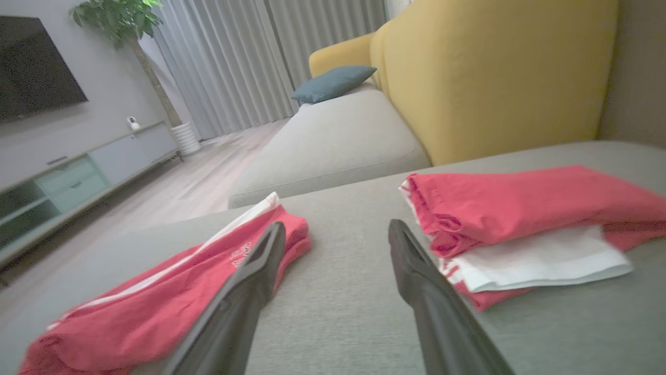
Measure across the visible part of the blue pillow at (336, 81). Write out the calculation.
Actual span ≈ 53.5 cm
Edge pixels: (297, 101), (369, 66)
Span in pixels = √((369 − 297)² + (101 − 66)²) = 80 px
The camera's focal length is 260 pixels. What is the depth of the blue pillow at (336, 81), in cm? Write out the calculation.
Depth = focal length × actual span ÷ span in pixels = 260 × 53.5 ÷ 80 = 173.9 cm
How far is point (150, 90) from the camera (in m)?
3.10
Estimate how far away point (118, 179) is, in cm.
219.7
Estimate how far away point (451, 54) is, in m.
0.45
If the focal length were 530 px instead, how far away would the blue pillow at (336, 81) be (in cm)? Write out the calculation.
Depth = focal length × actual span ÷ span in pixels = 530 × 53.5 ÷ 80 = 354.4 cm
